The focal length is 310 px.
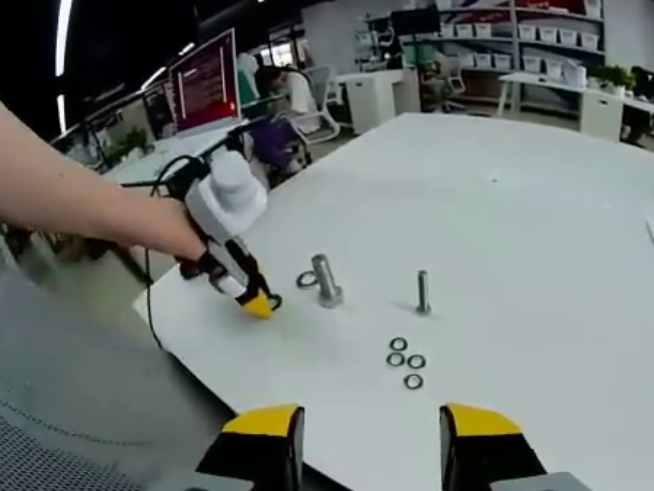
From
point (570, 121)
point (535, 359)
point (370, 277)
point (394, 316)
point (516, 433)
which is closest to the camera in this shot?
point (516, 433)

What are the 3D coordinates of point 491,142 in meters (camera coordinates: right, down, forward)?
(0.449, -0.301, 0.739)

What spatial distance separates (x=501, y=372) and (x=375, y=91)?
352.7 cm

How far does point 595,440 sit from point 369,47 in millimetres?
6047

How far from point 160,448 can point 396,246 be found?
41.4 cm

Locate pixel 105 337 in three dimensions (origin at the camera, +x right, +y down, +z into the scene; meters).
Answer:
(-0.419, 0.156, 0.444)

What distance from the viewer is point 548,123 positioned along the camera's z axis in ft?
10.461

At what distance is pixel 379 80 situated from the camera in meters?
3.219

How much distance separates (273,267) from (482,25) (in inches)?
218.06

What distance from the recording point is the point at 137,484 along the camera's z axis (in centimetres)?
21.3

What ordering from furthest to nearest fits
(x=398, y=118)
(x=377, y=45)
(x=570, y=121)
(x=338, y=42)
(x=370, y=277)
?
(x=338, y=42)
(x=377, y=45)
(x=570, y=121)
(x=398, y=118)
(x=370, y=277)

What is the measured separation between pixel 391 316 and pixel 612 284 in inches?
12.02

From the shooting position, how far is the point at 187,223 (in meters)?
0.293

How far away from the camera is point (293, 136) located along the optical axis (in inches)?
93.91

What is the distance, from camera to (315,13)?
4813mm

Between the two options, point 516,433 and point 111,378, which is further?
point 111,378

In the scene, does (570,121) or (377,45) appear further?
(377,45)

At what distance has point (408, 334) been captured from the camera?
0.311m

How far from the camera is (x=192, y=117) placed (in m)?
0.774

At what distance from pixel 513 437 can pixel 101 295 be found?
9.435 feet

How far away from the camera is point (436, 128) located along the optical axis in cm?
91.0

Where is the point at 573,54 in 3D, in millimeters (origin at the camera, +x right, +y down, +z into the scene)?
(3595, -3102, 2862)

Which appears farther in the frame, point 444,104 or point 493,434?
point 444,104
